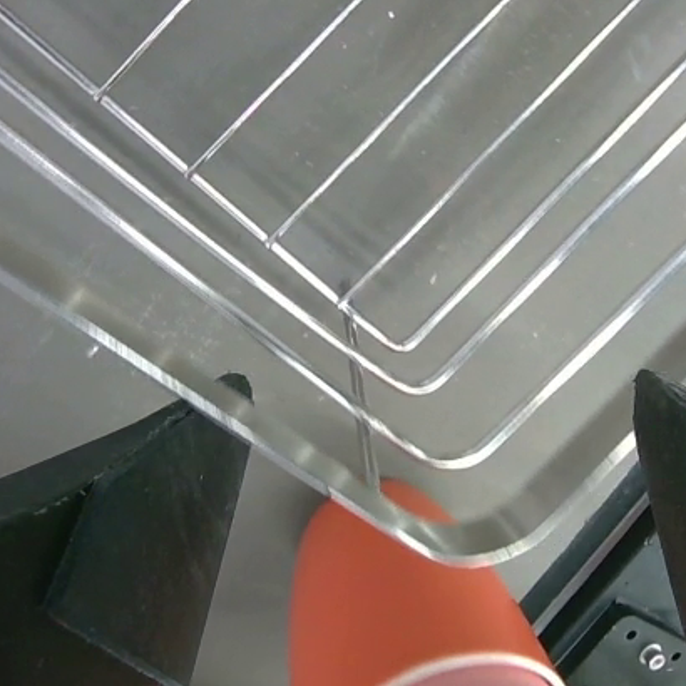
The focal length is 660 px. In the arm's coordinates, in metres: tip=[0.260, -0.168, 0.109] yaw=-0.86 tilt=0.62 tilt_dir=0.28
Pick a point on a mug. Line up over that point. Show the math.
Mug: pixel (412, 608)
Going straight down, the gripper lands at: (367, 279)
Offset right in the picture ≈ -0.003 m
Offset up in the picture ≈ -0.079 m
Picture right, in the arm's axes = (cos(yaw), sin(yaw)) = (cos(-0.86), sin(-0.86)) = (0.652, -0.758)
Picture up, in the arm's axes = (-sin(yaw), cos(yaw)) = (0.758, 0.652)
Move = offset right × picture right + offset up × picture up = -0.003 × (0.652, -0.758) + (-0.079) × (0.758, 0.652) = (-0.062, -0.049) m
Goal = tip + move = (0.260, -0.168) + (-0.062, -0.049) = (0.198, -0.217) m
Distance to move = √((-0.062)² + (-0.049)²) = 0.079 m
Already lined up (within 0.02 m)? 0.079 ≥ 0.02, so no
